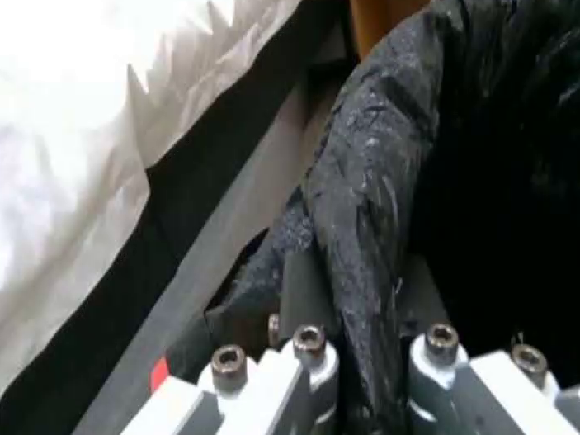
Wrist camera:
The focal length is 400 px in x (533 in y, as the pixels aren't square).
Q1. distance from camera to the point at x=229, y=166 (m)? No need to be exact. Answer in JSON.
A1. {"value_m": 0.68}

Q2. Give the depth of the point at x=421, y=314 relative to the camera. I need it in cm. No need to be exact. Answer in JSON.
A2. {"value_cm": 10}

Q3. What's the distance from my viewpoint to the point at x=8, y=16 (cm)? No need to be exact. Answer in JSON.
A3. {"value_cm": 35}

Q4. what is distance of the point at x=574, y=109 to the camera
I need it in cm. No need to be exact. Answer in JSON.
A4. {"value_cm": 16}

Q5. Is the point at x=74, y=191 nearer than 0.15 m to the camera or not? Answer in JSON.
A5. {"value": false}

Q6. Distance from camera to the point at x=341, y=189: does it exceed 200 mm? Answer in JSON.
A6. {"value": false}

